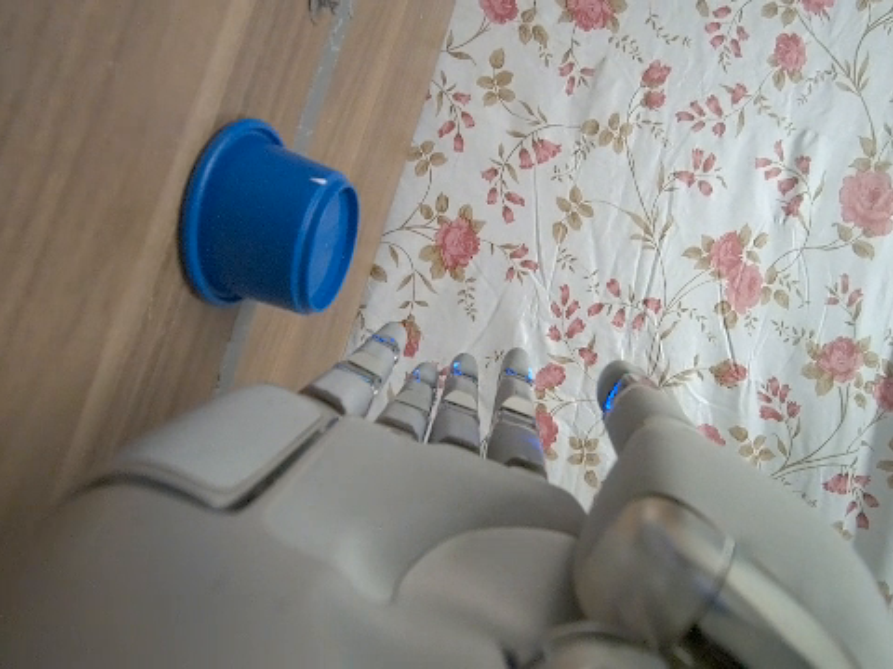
Jaw opening for the cap? In inches, please.
3.1 in

I want to know how far the cap is from the camera. In inches, please.
6.6 in

